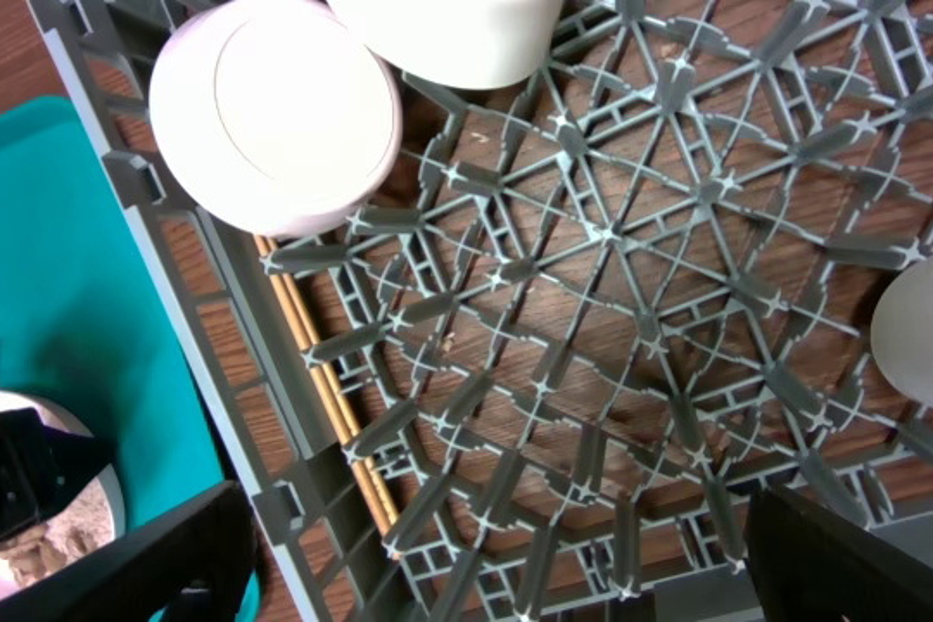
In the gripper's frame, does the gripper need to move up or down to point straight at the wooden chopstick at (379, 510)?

down

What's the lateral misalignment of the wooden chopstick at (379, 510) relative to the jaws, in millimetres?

left by 76

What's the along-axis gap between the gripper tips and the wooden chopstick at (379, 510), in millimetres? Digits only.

193

